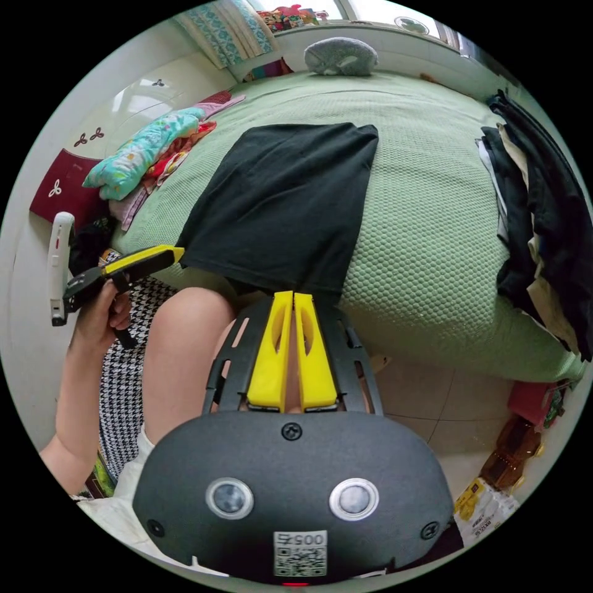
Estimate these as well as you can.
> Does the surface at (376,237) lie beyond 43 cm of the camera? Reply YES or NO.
NO
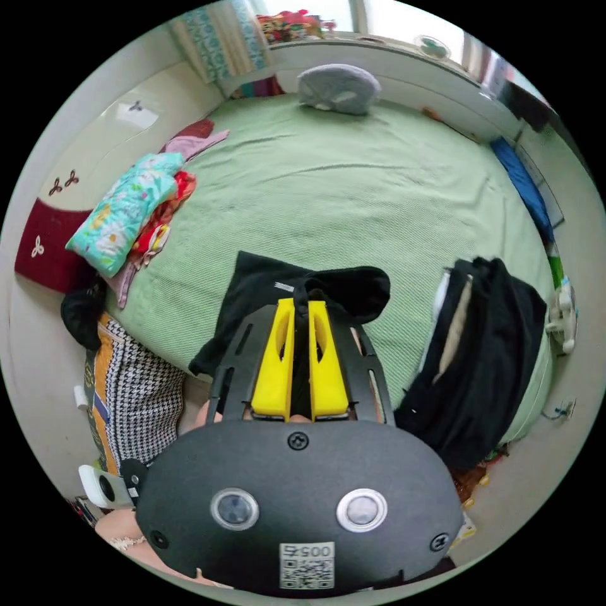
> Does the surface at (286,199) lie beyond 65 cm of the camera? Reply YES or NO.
NO
